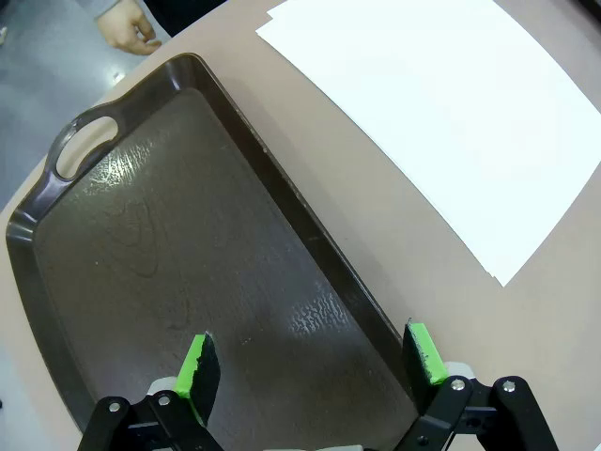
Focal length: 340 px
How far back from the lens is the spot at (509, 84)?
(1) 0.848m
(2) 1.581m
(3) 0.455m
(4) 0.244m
4
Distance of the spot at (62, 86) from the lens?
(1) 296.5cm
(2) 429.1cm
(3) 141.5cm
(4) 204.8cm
3
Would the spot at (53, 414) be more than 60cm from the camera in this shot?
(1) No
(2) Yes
1
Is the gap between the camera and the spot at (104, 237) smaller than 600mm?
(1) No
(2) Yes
2
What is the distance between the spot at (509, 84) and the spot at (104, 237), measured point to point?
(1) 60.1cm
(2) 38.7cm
2
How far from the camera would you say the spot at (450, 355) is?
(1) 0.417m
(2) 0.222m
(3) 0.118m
2
